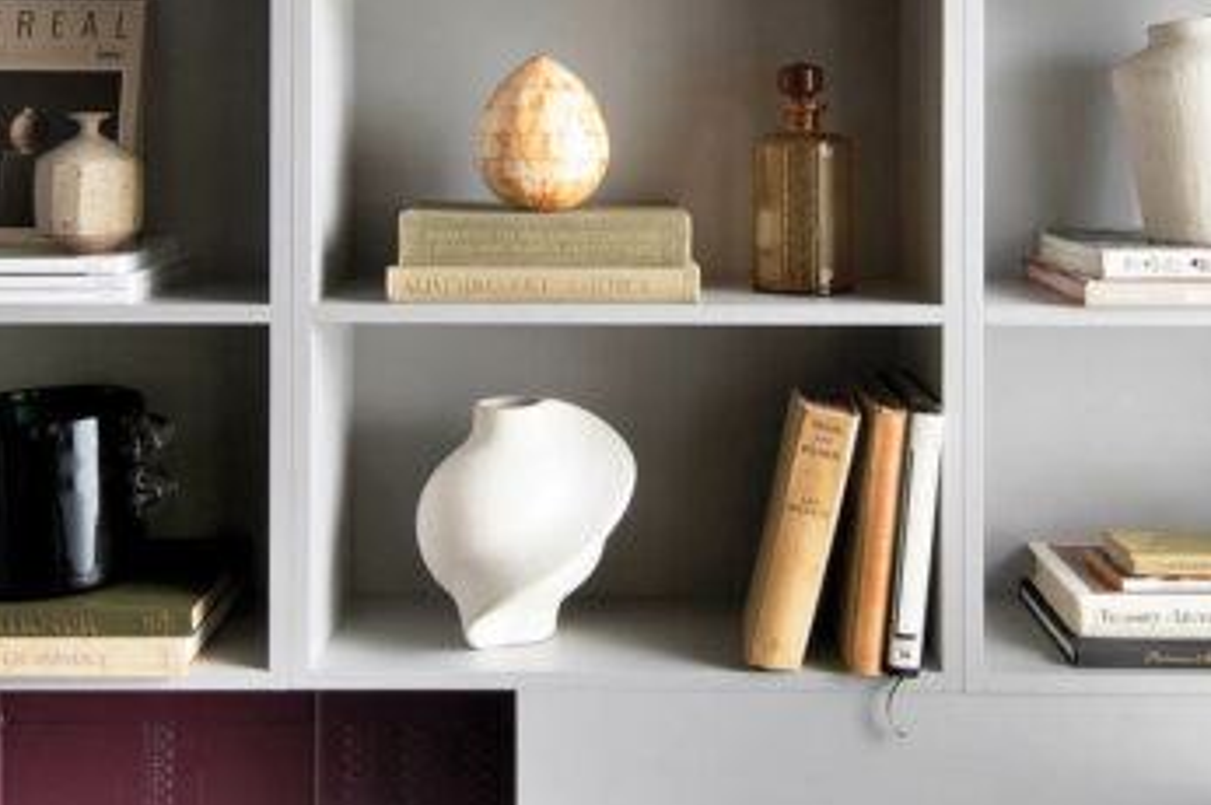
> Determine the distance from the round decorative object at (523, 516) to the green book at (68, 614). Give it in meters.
approximately 0.420m
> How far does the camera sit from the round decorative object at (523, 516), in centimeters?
approximately 207.2cm
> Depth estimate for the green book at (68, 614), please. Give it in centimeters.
approximately 207.6cm
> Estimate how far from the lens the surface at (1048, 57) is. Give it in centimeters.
approximately 233.5cm
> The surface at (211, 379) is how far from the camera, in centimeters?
approximately 234.3cm
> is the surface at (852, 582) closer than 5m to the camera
yes
